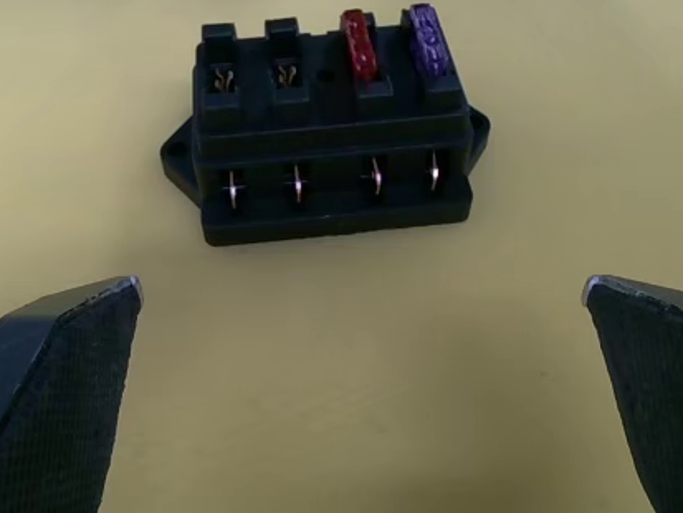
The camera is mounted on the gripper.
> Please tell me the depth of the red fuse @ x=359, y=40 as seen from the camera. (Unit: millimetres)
140 millimetres
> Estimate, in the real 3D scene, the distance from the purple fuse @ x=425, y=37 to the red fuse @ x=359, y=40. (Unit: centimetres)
1.4 centimetres
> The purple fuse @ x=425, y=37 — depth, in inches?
5.5 inches
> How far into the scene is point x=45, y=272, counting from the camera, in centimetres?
14.4 centimetres
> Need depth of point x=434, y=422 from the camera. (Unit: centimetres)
12.4 centimetres
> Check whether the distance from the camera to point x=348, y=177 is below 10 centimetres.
No
